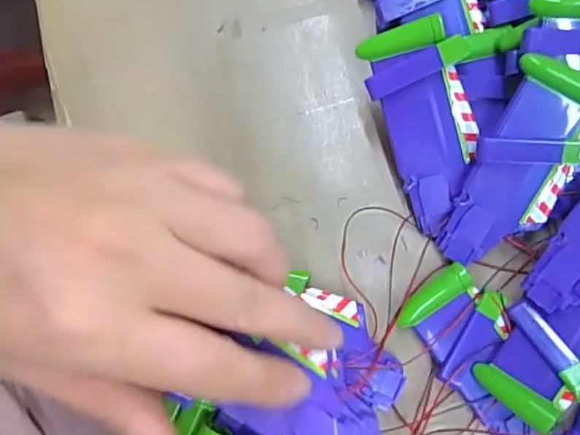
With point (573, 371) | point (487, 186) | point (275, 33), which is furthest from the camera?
point (275, 33)

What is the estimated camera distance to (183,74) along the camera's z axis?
275mm

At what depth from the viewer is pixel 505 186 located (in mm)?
215

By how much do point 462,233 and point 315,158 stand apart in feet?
0.259

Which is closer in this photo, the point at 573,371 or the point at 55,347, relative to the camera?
the point at 55,347

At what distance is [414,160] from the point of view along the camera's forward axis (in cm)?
23.2

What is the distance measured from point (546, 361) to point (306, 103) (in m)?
0.160

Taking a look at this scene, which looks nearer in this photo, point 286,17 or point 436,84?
point 436,84

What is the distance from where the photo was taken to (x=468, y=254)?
0.229 meters

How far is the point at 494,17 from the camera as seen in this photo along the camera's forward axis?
22.5 cm

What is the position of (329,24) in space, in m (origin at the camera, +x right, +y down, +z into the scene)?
(0.020, -0.099, 0.272)

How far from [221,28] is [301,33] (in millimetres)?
41

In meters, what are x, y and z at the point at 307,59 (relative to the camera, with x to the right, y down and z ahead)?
(0.009, -0.080, 0.269)

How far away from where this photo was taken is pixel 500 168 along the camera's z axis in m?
0.212

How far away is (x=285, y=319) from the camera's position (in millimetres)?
173

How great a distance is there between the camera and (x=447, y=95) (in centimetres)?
22.4

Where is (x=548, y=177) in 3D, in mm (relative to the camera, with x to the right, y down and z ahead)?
(108, -17, 211)

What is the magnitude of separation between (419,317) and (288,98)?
12.4 centimetres

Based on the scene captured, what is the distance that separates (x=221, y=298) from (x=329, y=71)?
149 mm

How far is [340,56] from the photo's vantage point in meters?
0.267

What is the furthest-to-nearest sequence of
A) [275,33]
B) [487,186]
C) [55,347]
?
[275,33]
[487,186]
[55,347]

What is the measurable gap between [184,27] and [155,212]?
0.159 meters
